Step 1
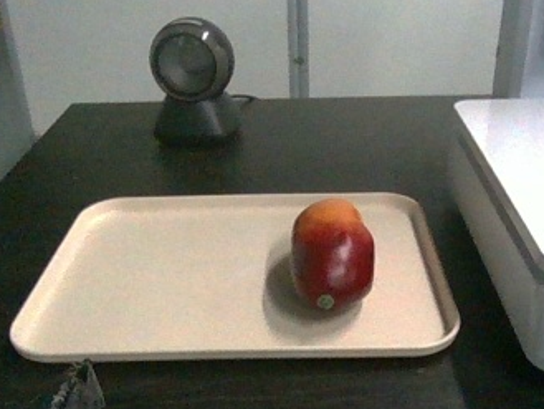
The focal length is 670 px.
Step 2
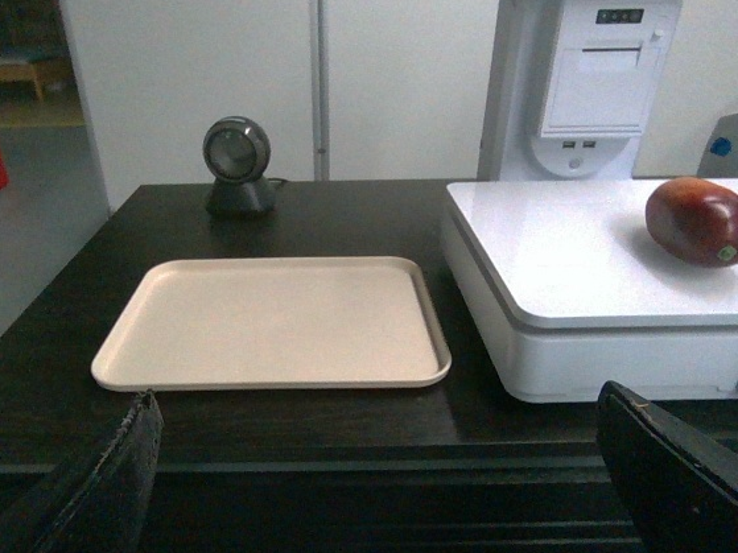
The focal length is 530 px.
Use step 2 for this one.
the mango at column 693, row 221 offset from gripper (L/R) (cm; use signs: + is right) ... 26.0
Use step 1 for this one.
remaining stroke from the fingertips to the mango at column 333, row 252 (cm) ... 30.5
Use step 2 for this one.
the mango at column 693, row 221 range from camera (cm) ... 38.7
